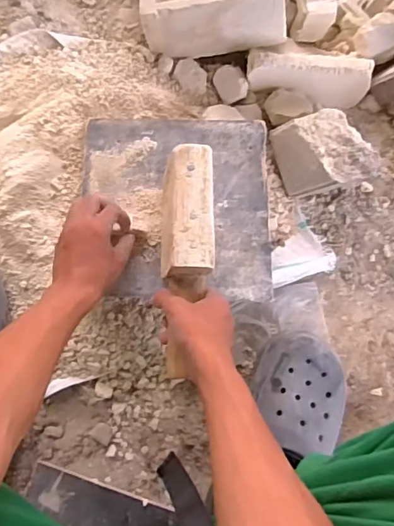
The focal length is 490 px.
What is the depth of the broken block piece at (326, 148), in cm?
69.1
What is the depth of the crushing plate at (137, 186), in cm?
64.6
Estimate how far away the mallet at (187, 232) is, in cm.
53.8
